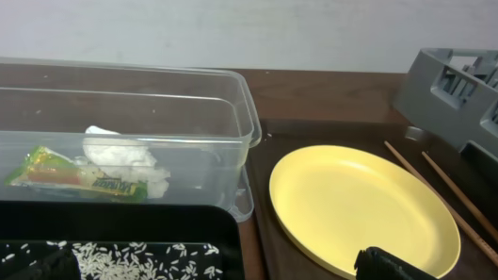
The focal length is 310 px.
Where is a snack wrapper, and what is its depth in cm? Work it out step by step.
Position in the image: (48, 172)
Endpoints: (22, 165), (146, 189)
Size in pixels = sqrt((146 - 22)^2 + (189 - 165)^2) = 126 px
Actual size ≈ 9.9 cm
Distance = focal length * actual size / size in pixels = 310 * 9.9 / 126 = 24.4 cm
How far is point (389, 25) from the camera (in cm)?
58.9
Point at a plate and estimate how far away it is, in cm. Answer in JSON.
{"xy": [353, 205], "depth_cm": 32.9}
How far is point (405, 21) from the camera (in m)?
0.589
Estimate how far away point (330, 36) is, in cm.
58.5
